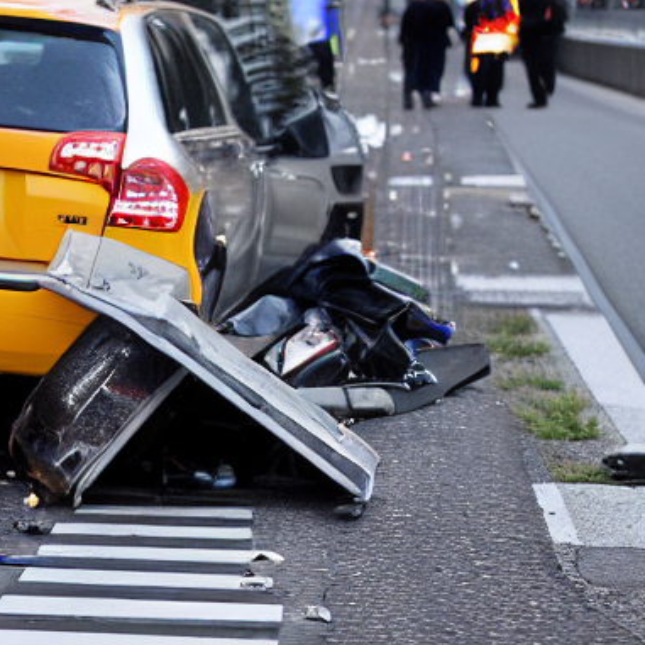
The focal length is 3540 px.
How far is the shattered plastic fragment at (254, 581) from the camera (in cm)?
1085.9
